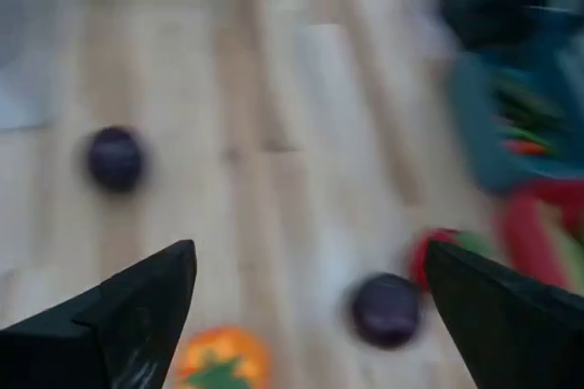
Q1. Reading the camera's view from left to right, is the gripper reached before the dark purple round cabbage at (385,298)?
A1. yes

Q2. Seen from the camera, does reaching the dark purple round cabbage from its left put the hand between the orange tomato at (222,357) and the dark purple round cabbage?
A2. yes

